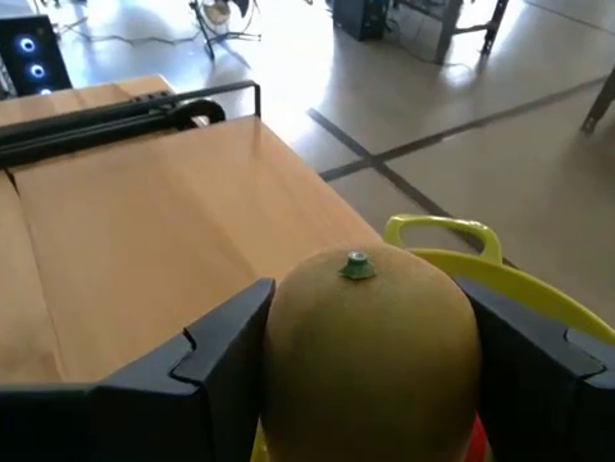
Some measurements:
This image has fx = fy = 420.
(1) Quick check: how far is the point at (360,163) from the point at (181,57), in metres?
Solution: About 1.550 metres, straight-line.
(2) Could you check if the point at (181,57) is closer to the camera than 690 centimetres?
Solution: Yes
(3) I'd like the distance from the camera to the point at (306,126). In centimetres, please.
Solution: I'd say 226.6 centimetres.
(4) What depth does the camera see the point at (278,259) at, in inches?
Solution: Looks like 10.5 inches.
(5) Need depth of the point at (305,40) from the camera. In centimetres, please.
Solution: Approximately 314.3 centimetres.
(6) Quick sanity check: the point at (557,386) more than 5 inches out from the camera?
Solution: No
